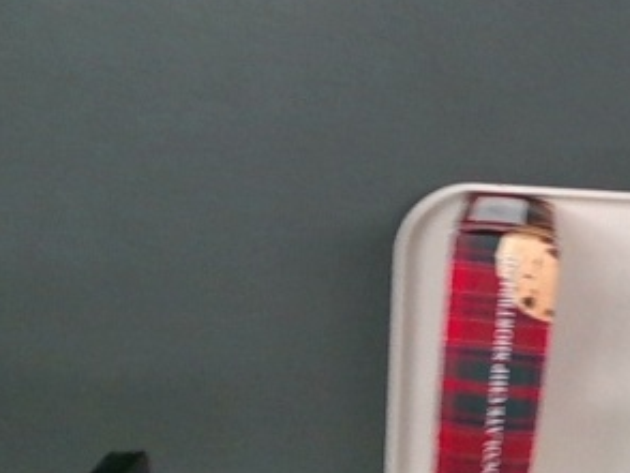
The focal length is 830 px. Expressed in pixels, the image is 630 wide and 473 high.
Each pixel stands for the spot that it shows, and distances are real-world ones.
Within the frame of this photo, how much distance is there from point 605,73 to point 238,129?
166 mm

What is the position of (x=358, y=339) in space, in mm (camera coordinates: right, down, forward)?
(21, 48, 396)

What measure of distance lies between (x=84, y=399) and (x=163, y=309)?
62 millimetres

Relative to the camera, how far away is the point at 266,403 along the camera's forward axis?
41.2 centimetres

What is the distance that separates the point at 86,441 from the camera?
43.3 cm

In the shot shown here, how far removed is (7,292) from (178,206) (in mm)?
94

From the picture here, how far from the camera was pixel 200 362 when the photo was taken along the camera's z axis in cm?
41.3

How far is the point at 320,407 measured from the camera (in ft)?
1.339

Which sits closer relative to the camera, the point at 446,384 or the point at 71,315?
the point at 446,384

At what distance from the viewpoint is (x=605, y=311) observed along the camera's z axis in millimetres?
367

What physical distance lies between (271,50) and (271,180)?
59 mm

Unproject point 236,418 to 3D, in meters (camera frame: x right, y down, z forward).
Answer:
(-0.036, 0.087, 0.416)

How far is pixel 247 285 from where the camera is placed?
1.313 feet

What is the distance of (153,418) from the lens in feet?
1.391

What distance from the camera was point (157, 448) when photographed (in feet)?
1.404

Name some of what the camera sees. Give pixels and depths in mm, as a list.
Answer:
- red cookie box [491,437]: 319 mm
